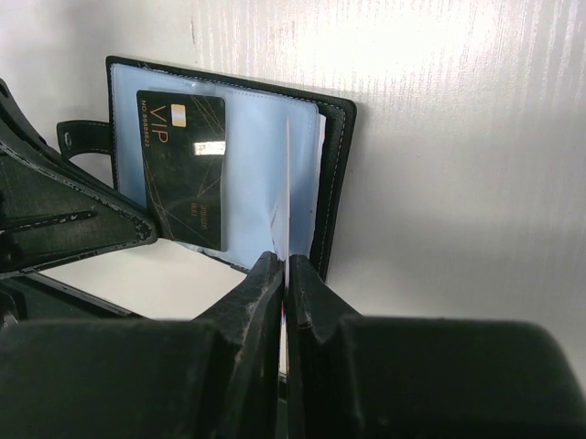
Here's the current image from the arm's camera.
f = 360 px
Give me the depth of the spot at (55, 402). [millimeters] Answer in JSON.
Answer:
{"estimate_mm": 29}
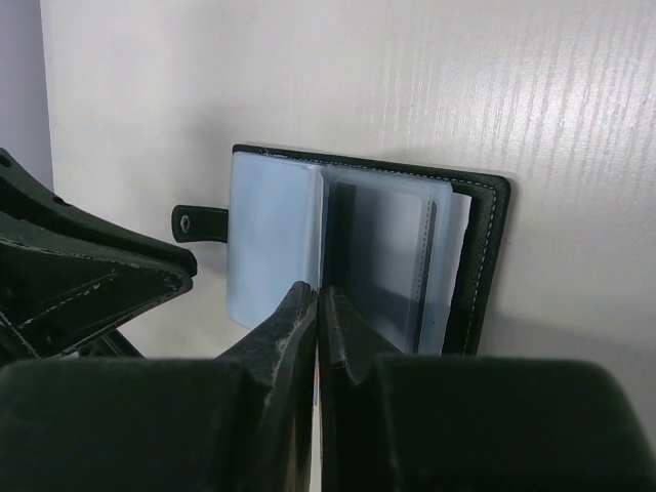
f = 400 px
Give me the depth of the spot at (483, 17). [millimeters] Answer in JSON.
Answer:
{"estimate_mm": 137}
